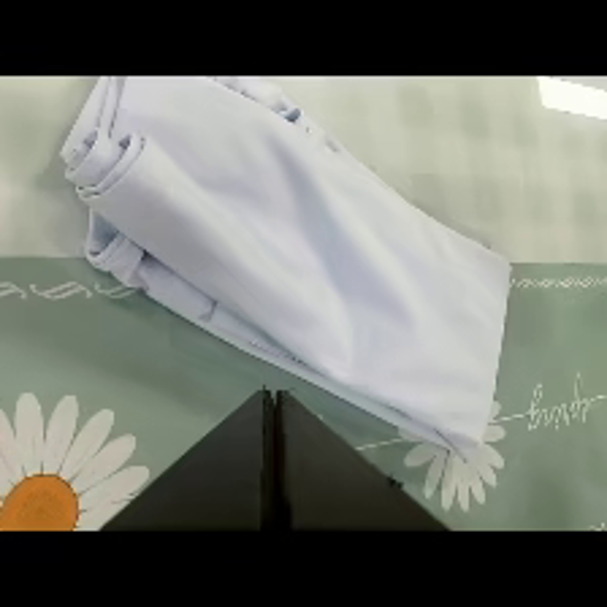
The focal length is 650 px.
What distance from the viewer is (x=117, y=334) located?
0.366 metres

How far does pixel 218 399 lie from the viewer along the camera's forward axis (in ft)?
1.287

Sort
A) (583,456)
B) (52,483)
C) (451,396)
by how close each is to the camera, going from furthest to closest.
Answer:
1. (583,456)
2. (451,396)
3. (52,483)

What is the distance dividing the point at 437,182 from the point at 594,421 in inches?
10.68

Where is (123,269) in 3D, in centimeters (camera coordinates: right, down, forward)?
(-9.2, -2.6, 37.6)

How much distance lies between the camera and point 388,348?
0.441 metres

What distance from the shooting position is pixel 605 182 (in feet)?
2.315

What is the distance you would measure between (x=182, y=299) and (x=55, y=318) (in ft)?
0.252

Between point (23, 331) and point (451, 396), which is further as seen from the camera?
point (451, 396)

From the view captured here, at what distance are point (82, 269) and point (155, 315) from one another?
49 millimetres

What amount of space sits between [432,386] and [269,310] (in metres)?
0.136

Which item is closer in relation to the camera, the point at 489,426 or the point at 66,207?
the point at 66,207

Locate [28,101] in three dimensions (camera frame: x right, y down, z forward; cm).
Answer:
(-14.2, -11.9, 36.4)

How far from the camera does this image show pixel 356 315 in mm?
434

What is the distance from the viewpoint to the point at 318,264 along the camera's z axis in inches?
16.69

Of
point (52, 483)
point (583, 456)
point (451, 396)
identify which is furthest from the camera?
point (583, 456)

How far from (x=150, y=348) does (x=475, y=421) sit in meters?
0.246

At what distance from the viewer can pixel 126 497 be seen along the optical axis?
1.144ft

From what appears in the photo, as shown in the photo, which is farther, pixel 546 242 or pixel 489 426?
pixel 546 242

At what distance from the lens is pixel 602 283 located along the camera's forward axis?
2.170 ft

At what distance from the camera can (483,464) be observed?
1.676 ft

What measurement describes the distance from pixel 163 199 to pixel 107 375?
104mm

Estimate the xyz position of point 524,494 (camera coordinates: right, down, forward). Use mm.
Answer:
(196, 147, 530)
